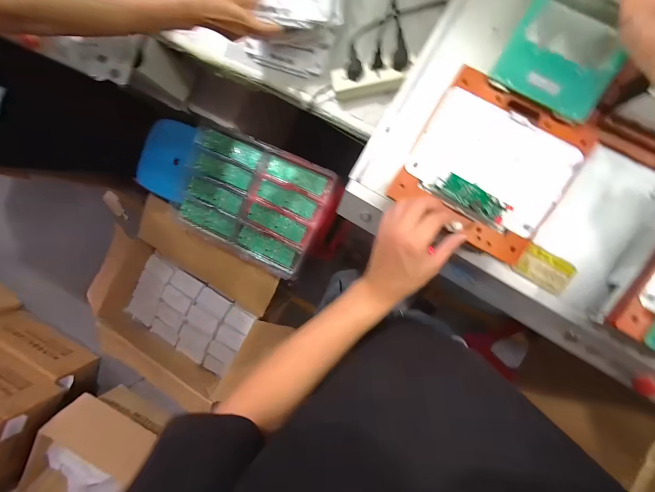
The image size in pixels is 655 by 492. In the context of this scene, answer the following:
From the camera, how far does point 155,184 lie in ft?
3.244

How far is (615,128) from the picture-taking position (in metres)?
0.400

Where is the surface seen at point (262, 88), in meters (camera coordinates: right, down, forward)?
(-0.151, -0.363, 0.658)

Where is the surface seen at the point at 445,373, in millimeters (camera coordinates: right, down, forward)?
(134, 144, 322)

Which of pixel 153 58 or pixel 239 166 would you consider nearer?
pixel 153 58

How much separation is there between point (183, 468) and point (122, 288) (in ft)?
4.133

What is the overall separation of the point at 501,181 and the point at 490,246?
98mm

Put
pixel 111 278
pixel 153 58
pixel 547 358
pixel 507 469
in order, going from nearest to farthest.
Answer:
pixel 507 469
pixel 153 58
pixel 547 358
pixel 111 278

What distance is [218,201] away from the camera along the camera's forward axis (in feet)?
3.156

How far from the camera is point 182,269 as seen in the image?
48.44 inches

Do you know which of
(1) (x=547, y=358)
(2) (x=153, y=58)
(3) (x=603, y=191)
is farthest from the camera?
(1) (x=547, y=358)

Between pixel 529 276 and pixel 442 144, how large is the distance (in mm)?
243

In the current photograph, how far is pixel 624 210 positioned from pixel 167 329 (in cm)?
156.2

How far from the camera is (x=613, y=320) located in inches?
14.78

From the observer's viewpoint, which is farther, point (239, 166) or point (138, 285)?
point (138, 285)

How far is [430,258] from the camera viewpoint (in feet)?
1.180

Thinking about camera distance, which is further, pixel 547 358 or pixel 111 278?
pixel 111 278

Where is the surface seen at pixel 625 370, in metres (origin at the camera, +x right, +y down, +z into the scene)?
(0.457, 0.191, 0.438)

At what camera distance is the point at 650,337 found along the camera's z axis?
1.194 ft

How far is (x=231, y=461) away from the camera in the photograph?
26.4 cm

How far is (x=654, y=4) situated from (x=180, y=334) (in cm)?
150.2

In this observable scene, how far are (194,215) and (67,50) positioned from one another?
20.18 inches

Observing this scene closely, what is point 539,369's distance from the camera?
2.798 ft
